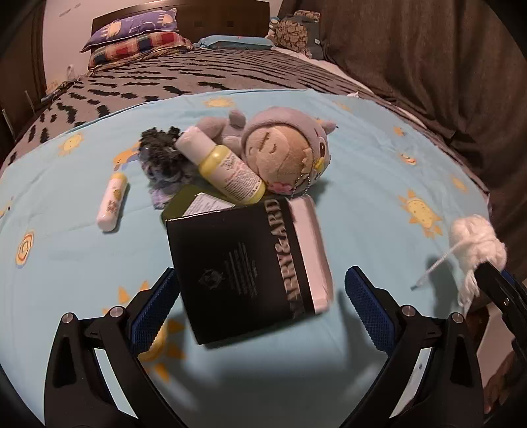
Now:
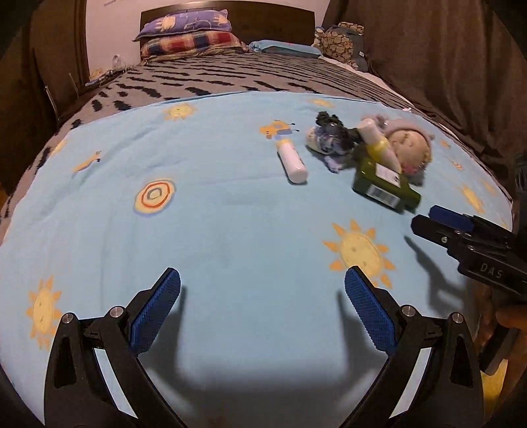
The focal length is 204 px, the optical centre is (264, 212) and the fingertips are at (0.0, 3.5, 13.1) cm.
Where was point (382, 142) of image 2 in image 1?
[213, 155]
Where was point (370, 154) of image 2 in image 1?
[204, 177]
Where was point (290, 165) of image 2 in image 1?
[99, 212]
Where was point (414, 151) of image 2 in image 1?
[279, 159]
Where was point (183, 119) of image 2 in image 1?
[69, 154]
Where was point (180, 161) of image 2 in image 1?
[46, 209]
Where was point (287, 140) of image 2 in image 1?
[117, 174]
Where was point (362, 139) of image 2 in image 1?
[188, 158]
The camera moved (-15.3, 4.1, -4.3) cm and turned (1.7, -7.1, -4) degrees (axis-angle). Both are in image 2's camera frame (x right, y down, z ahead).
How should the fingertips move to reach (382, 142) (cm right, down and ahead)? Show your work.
Match in image 1: (213, 155)
Lens distortion: too large to triangulate
Depth ≈ 19.4 cm
Right of the camera ≈ 13.6 cm
Down from the camera ≈ -8.0 cm
From the fingertips = (right, down, depth) − fingertips = (13.6, -8.0, 19.4) − (0.0, 3.5, 13.1) = (13.6, -11.5, 6.3) cm
Between the fingers? no
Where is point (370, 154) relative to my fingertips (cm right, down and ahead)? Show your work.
Match in image 1: (204, 177)
Lens distortion: too large to triangulate
Depth ≈ 20.5 cm
Right of the camera ≈ 12.2 cm
Down from the camera ≈ -6.6 cm
From the fingertips = (right, down, depth) − fingertips = (12.2, -6.6, 20.5) − (0.0, 3.5, 13.1) = (12.2, -10.1, 7.4) cm
Between the fingers? no
